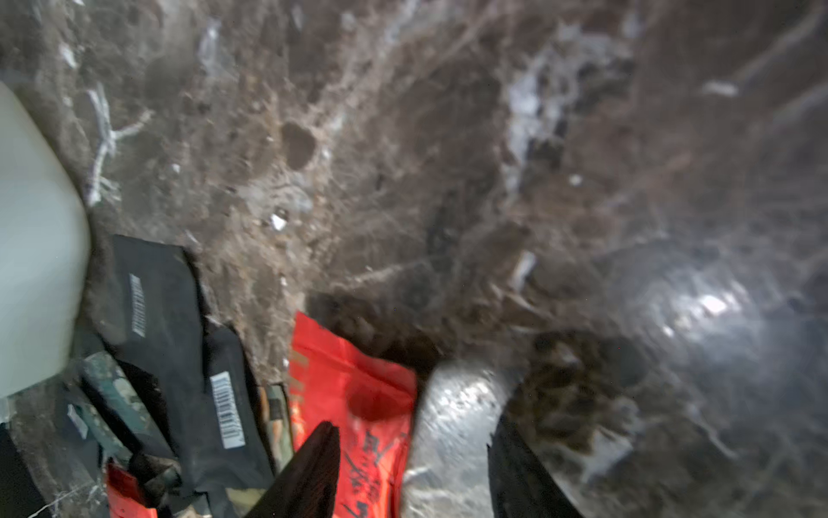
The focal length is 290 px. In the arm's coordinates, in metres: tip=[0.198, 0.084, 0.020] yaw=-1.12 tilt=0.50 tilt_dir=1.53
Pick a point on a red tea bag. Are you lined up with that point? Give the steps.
Red tea bag: at (354, 394)
Spot straight below the gripper: (426, 406)
Gap right in the picture ≈ -0.023 m
Gap up in the picture ≈ 0.005 m
Picture right, in the arm's axes = (cos(yaw), sin(yaw)) = (cos(-1.12), sin(-1.12)) = (0.436, -0.900)
Picture up, in the arm's axes = (-sin(yaw), cos(yaw)) = (0.900, 0.436)
Move = gap right * picture right + gap up * picture up = -0.023 * (0.436, -0.900) + 0.005 * (0.900, 0.436) = (-0.006, 0.023) m
Target = tip + move = (0.198, 0.084) + (-0.006, 0.023) = (0.192, 0.107) m
Length of the move = sqrt((-0.006)^2 + 0.023^2) = 0.024 m
Lined up (within 0.02 m)? 0.024 >= 0.02, so no
